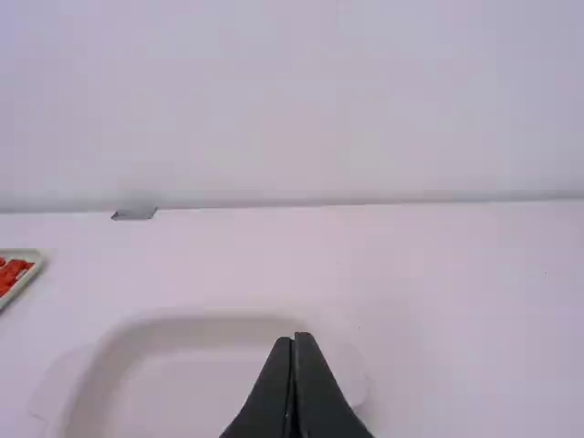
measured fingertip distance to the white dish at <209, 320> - 0.255 metres
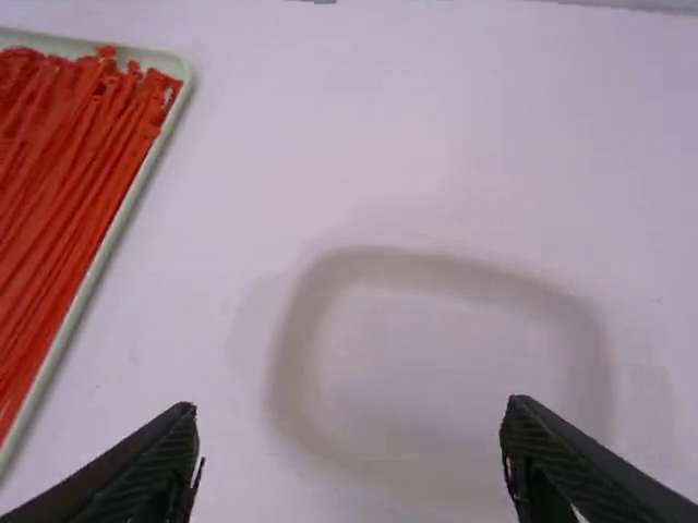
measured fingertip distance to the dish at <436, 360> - 0.187 metres
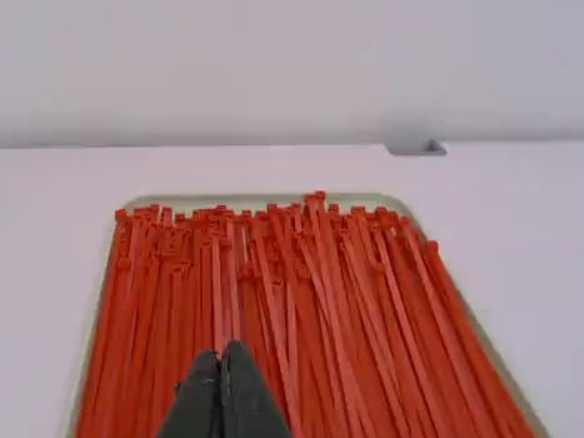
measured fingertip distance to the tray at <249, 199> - 0.365 metres
